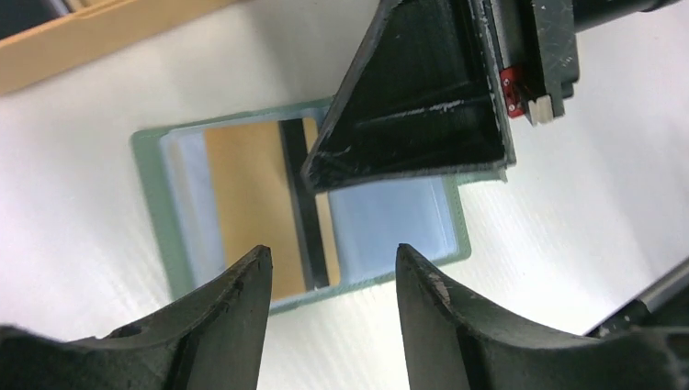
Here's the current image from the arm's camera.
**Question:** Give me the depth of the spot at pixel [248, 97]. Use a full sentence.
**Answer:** Relative to the camera, the spot at pixel [248, 97] sits at a depth of 20.3 centimeters.

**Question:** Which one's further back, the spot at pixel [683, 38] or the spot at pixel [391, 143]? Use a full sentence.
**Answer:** Of the two, the spot at pixel [683, 38] and the spot at pixel [391, 143], the farther is the spot at pixel [683, 38].

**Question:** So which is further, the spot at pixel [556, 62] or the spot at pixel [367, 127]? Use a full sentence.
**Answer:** Out of the spot at pixel [556, 62] and the spot at pixel [367, 127], the one further from the camera is the spot at pixel [367, 127].

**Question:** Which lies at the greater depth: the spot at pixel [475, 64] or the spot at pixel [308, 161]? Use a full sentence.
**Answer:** Checking the spot at pixel [475, 64] against the spot at pixel [308, 161], the farther from the camera turns out to be the spot at pixel [308, 161].

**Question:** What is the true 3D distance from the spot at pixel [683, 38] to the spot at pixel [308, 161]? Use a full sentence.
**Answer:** Measured point to point, the spot at pixel [683, 38] and the spot at pixel [308, 161] are 27.9 centimeters apart.

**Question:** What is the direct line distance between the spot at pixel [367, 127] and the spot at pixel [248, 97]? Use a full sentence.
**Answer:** The segment joining the spot at pixel [367, 127] and the spot at pixel [248, 97] has a length of 8.5 centimeters.

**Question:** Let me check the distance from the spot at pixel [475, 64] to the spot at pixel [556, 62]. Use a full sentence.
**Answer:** The distance from the spot at pixel [475, 64] to the spot at pixel [556, 62] is 2.3 centimeters.

